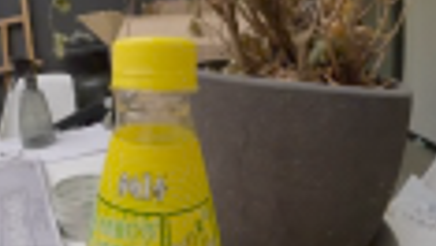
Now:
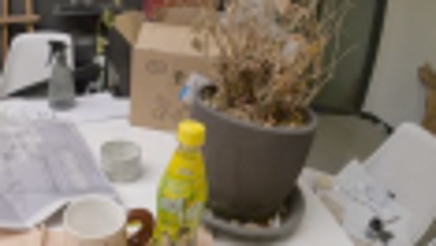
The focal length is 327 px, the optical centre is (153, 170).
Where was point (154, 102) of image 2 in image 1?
hidden
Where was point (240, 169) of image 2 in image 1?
[288, 192]
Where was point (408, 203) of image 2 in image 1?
out of view
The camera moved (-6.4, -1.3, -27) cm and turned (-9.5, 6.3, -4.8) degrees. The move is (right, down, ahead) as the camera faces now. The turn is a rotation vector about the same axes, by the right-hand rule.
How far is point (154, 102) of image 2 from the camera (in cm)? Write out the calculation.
In image 1: hidden, so can't triangulate
Depth by eye ≈ 83.7 cm
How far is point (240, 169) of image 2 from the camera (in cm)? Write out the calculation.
In image 1: (288, 192)
Lens distortion: too large to triangulate
Depth by eye ≈ 49.3 cm
